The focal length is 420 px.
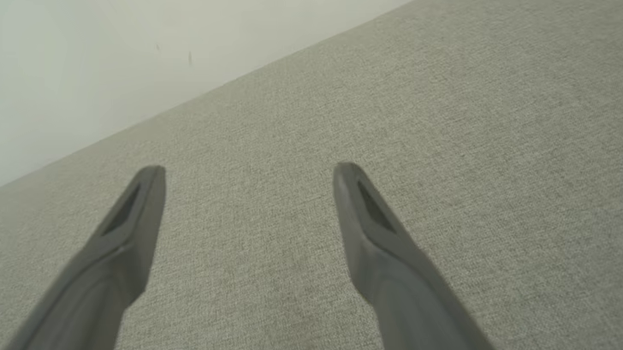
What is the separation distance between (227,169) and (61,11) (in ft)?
1.382

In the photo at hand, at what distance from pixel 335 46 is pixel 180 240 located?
0.252m

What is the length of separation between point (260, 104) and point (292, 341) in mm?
220

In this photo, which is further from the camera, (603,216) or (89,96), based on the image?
(89,96)

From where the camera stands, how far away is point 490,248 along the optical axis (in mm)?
188

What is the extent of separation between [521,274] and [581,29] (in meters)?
0.191

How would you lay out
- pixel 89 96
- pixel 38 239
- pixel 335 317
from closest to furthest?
pixel 335 317, pixel 38 239, pixel 89 96

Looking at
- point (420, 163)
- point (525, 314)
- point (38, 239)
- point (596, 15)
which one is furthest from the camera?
point (38, 239)

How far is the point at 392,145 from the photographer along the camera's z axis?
25.3cm

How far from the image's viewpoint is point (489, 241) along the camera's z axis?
0.190 metres

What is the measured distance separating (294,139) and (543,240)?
16.3 cm

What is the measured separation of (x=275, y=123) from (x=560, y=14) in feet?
0.700

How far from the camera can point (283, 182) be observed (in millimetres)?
261

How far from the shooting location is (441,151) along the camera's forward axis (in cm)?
23.7

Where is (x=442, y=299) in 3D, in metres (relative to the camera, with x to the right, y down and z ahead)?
(0.022, 0.021, 0.073)

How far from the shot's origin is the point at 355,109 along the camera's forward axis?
0.966 ft

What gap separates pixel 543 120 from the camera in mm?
229

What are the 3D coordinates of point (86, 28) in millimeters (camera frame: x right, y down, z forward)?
(-311, -203, 540)

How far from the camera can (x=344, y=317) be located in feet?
0.615

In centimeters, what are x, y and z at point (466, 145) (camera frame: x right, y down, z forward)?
(8.3, -1.6, 23.4)

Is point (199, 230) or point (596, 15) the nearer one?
point (199, 230)

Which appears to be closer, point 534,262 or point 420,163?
point 534,262

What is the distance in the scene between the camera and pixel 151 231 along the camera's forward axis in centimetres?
9.2
